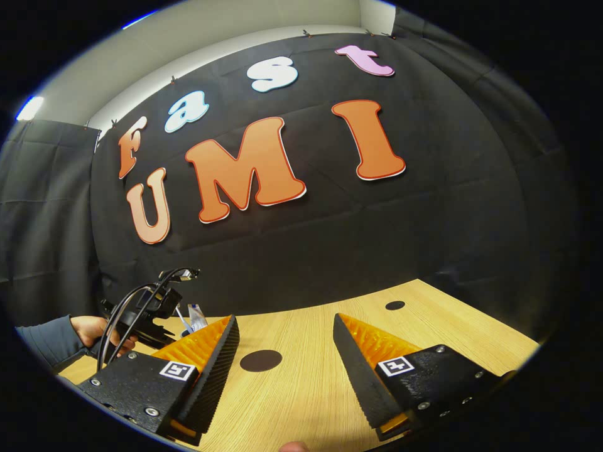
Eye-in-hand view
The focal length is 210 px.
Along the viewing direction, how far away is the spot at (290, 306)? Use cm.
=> 58.5 centimetres
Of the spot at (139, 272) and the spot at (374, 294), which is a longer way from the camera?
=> The spot at (139, 272)
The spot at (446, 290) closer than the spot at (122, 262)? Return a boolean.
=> True
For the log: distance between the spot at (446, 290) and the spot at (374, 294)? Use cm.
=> 26.9 centimetres
